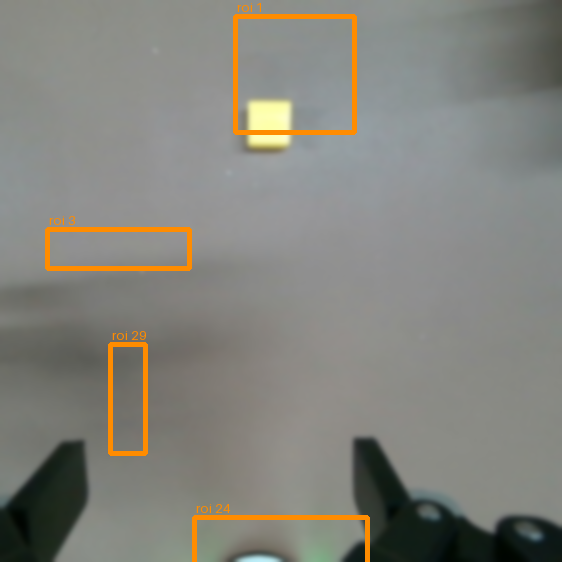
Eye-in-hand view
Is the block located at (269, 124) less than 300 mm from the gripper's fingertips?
No
